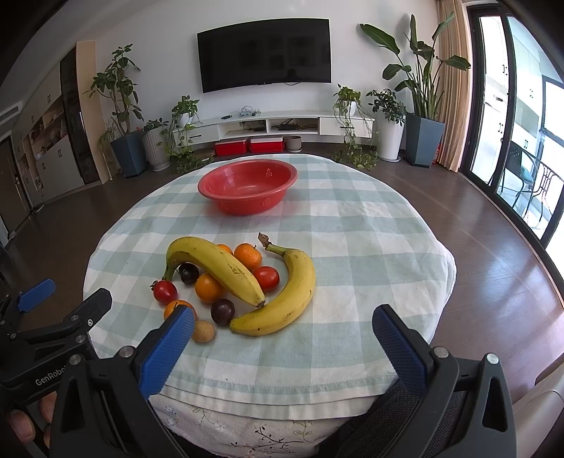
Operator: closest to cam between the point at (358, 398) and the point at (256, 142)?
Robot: the point at (358, 398)
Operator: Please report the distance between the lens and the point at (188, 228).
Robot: Somewhere near 0.376 m.
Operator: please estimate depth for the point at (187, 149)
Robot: It's about 1.923 m away.
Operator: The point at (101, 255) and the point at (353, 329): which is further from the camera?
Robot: The point at (101, 255) is the farther one.
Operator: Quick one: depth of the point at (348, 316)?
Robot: It's roughly 0.227 m from the lens.
